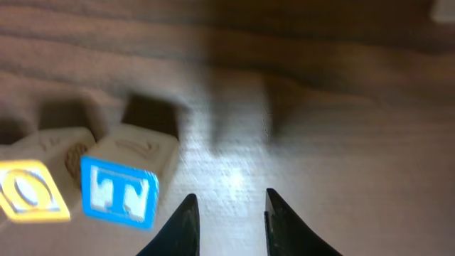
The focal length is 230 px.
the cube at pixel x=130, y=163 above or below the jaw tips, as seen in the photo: above
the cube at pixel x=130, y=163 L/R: left
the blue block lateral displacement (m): left: 0.04
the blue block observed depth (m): 0.09
